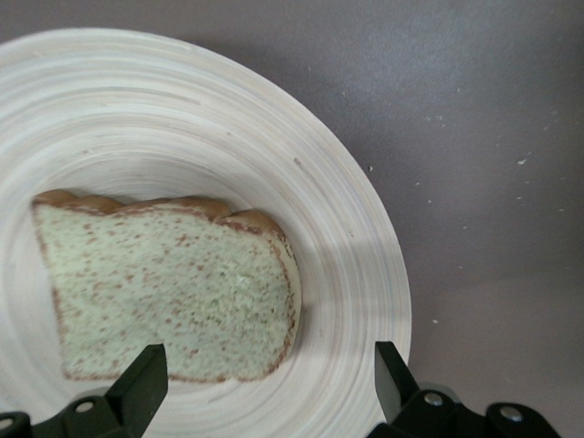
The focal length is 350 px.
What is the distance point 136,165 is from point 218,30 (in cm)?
8.5

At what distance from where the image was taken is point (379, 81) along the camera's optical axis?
190 millimetres

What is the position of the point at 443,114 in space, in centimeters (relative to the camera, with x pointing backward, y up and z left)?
(-19.2, 5.8, -8.1)

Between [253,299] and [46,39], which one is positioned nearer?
[46,39]

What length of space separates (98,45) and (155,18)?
0.05 m

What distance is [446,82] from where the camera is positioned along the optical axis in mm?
188

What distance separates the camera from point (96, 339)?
210 millimetres

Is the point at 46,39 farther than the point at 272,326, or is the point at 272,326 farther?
the point at 272,326

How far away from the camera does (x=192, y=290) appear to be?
0.19 metres

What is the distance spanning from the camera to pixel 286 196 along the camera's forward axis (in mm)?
177

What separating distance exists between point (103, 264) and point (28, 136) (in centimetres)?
7.4

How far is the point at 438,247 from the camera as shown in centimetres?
21.2

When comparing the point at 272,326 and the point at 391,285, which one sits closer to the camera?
the point at 391,285

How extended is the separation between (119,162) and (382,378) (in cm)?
16.4

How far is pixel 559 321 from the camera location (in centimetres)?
22.0

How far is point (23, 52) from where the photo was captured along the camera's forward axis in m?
0.15

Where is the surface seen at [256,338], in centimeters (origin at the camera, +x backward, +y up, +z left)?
(-19.9, -6.6, 2.1)
